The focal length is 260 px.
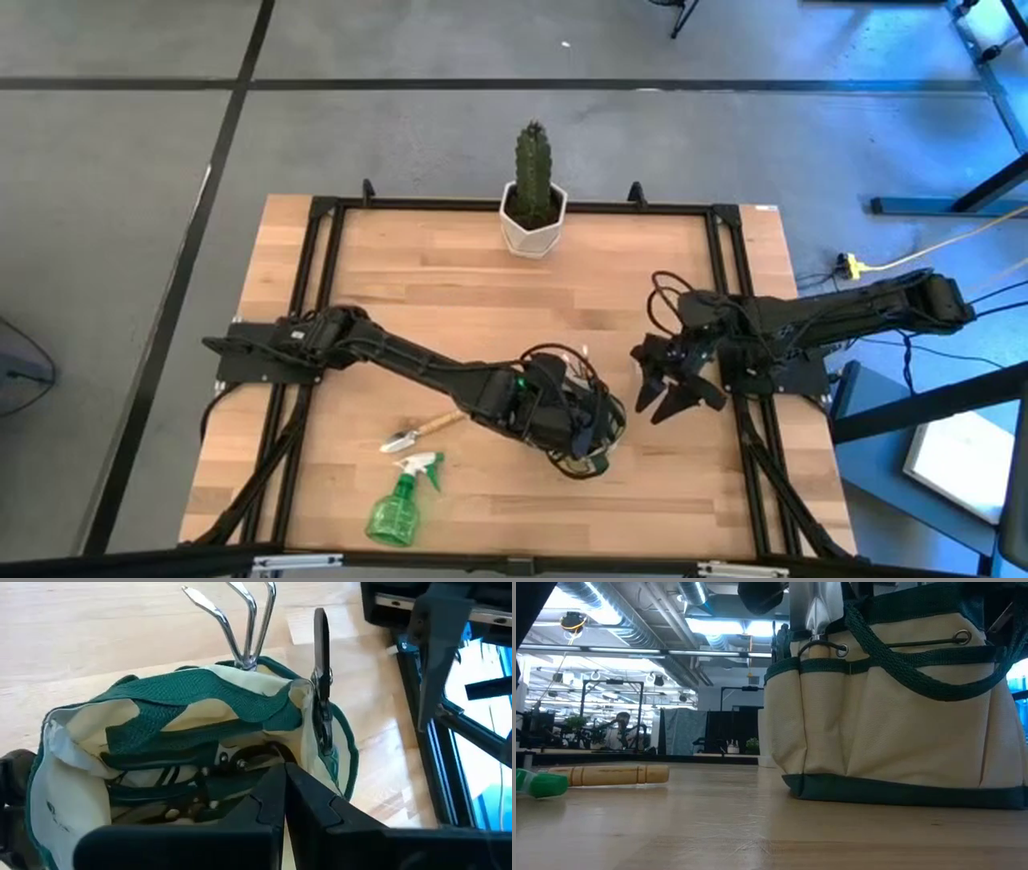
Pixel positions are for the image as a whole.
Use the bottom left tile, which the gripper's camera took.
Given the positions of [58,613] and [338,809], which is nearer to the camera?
[338,809]

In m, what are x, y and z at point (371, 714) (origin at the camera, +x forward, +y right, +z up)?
(0.372, 0.163, 0.020)

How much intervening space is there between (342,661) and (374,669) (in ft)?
0.211

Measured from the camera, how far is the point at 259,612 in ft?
0.977

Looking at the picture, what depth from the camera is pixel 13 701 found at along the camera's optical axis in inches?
7.59

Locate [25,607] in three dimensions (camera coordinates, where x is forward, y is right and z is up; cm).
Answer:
(20.0, -18.2, 9.5)

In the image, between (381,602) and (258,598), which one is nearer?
(381,602)

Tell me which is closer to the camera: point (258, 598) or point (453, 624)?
point (453, 624)

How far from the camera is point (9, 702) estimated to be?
19.2 centimetres

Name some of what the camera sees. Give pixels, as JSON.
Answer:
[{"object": "fork", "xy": [251, 620]}]

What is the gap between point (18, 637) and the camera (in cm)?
19.7

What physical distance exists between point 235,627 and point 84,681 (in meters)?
0.156

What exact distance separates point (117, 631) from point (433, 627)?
9.59 inches

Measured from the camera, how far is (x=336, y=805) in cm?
6.8

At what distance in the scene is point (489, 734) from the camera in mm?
334

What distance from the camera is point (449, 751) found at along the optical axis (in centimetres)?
41.1

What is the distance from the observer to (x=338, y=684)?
34.6cm

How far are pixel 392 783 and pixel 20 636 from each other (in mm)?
449
